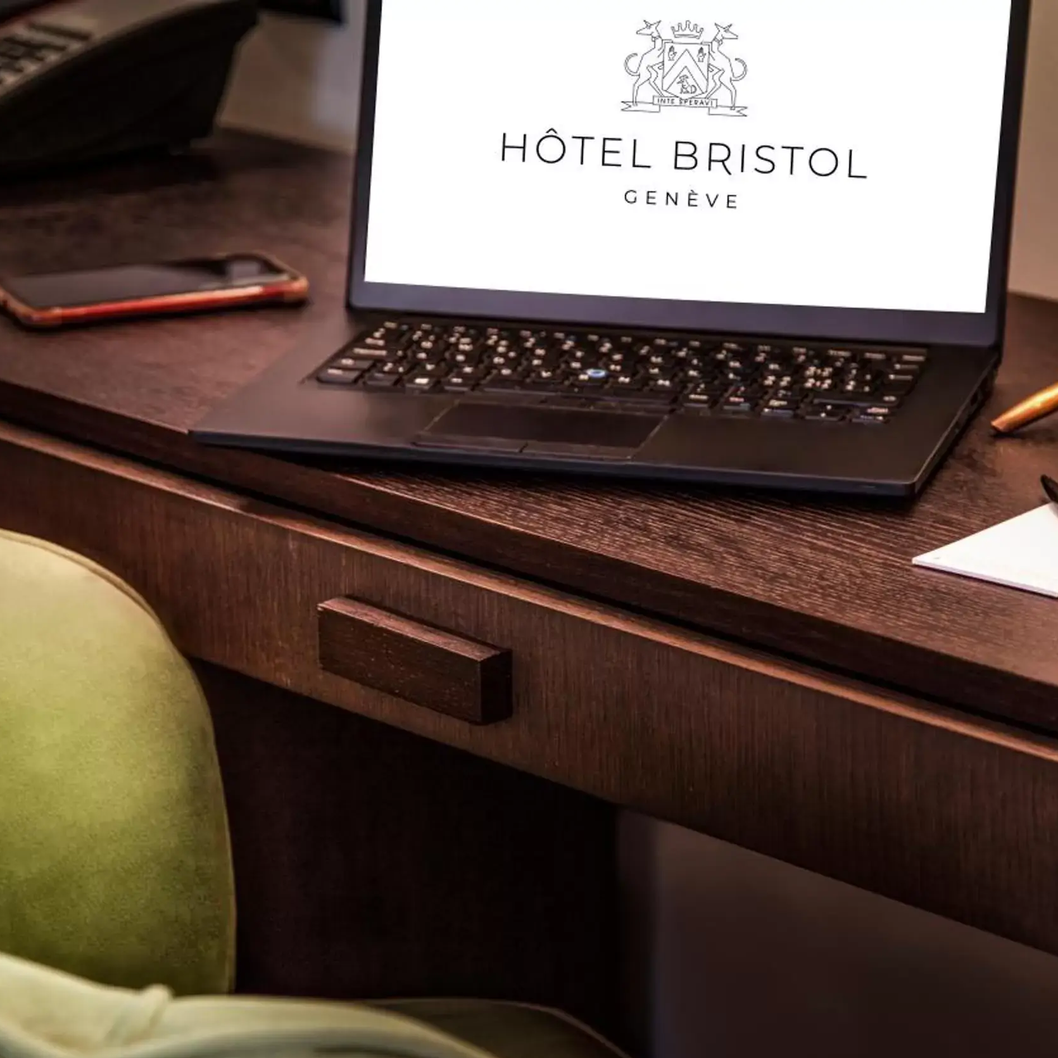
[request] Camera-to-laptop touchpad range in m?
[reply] 1.45 m.
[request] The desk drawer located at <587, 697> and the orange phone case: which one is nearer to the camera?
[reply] The desk drawer.
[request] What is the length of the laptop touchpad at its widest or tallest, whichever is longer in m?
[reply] 0.10 m.
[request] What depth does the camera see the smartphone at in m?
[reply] 1.67 m.
